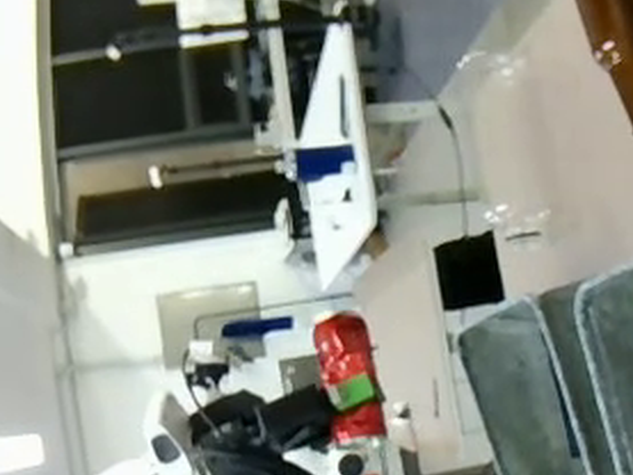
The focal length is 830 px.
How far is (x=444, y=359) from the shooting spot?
82.16 inches

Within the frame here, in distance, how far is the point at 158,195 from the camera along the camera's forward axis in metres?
5.569

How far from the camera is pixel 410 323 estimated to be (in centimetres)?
238.2

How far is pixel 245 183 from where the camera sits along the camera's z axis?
5.625m

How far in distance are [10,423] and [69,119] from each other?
92.00 inches

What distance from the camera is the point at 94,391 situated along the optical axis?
5.288 meters

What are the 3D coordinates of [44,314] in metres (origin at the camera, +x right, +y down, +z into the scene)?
(-1.714, 0.439, 5.050)

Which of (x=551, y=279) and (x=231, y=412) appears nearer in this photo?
(x=231, y=412)

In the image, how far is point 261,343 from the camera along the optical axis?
548.8cm

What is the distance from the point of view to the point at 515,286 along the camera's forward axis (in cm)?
109.3

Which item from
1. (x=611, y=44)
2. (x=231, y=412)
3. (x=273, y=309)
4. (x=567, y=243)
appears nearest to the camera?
(x=611, y=44)

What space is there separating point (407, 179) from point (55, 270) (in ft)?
10.573

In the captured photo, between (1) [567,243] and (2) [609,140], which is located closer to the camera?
(2) [609,140]

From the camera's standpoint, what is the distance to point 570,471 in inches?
37.14

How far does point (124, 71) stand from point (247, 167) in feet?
3.633

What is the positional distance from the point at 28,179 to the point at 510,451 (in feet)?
15.147

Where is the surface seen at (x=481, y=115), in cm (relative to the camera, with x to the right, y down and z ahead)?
(22.7, -17.5, 115.1)

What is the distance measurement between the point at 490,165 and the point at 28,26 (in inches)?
186.86

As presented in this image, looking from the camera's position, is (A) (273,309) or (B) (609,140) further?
(A) (273,309)

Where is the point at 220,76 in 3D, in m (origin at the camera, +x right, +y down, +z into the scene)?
(-0.674, -1.121, 5.712)

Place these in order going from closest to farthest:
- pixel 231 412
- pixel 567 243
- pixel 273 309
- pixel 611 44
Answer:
pixel 611 44 → pixel 231 412 → pixel 567 243 → pixel 273 309

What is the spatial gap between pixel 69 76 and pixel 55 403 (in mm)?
2240

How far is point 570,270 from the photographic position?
0.910 meters
